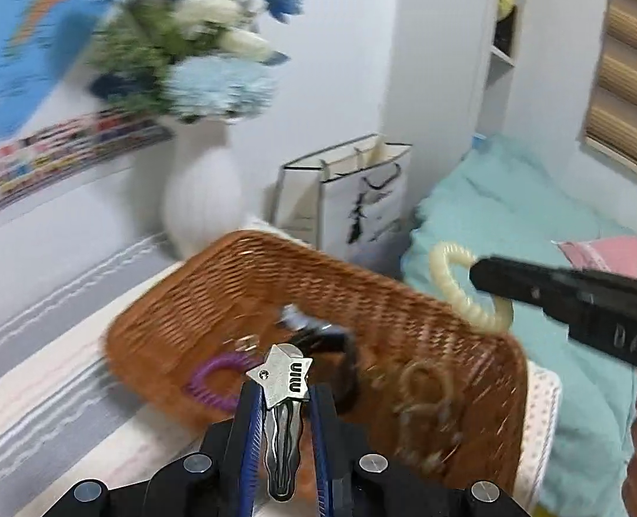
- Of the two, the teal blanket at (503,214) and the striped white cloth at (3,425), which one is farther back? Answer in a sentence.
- Of the teal blanket at (503,214) and the striped white cloth at (3,425), the more remote from the camera is the teal blanket.
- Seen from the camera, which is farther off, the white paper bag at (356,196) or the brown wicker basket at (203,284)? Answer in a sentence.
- Depth comparison of the white paper bag at (356,196) and the brown wicker basket at (203,284): the farther is the white paper bag.
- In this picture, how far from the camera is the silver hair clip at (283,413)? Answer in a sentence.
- Judging by eye, the silver hair clip at (283,413) is 11.3 cm from the camera.
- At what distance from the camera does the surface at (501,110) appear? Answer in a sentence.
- The camera sees the surface at (501,110) at a depth of 115.7 cm.
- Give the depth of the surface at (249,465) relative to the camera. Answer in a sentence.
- In camera coordinates, the surface at (249,465) has a depth of 7.6 cm.
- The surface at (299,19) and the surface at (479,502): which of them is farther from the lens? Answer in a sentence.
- Given the surface at (299,19) and the surface at (479,502), the farther one from the lens is the surface at (299,19).
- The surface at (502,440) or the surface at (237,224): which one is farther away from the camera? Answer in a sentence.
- Measured from the camera, the farther of the surface at (502,440) and the surface at (237,224) is the surface at (237,224).
